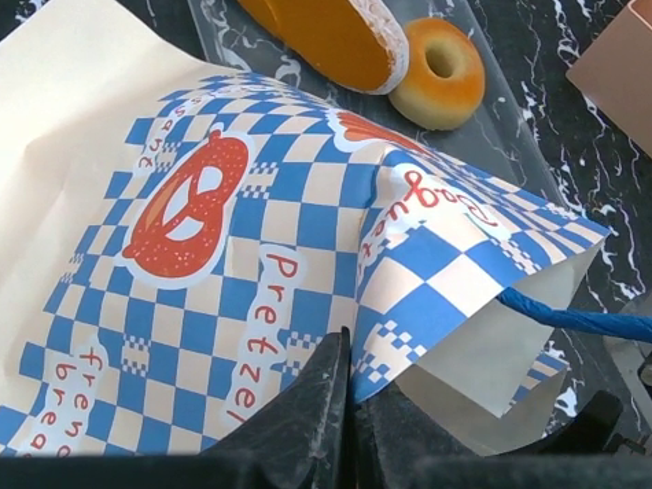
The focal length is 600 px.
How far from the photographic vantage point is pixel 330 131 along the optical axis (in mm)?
191

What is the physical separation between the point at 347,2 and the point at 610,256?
0.291 m

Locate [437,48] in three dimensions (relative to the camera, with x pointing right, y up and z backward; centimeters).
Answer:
(8.9, 15.5, -47.5)

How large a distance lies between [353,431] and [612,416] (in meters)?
0.163

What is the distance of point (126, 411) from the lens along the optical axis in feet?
0.699

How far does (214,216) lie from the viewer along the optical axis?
0.668 ft

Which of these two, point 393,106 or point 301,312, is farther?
point 393,106

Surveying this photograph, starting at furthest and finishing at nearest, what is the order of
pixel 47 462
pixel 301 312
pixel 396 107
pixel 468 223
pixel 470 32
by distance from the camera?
pixel 470 32 → pixel 396 107 → pixel 301 312 → pixel 468 223 → pixel 47 462

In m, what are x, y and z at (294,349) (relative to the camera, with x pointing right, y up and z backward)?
(-0.009, -0.030, -0.171)

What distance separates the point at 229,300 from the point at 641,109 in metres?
0.477

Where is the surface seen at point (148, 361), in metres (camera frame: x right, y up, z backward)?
(-0.061, -0.041, -0.208)

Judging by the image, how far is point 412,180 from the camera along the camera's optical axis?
0.154 meters

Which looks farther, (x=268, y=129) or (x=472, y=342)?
(x=268, y=129)

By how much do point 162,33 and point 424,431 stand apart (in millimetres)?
441

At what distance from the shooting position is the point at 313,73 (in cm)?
47.9

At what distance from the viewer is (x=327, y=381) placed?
108mm

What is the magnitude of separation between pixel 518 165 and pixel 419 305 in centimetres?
40.6

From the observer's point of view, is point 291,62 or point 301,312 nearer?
point 301,312

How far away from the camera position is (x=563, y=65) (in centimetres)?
56.2

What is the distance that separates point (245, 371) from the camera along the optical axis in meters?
0.180

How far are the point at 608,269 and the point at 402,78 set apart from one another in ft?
0.751

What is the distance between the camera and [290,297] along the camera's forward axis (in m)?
0.175

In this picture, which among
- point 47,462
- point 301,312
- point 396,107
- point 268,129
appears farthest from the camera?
point 396,107
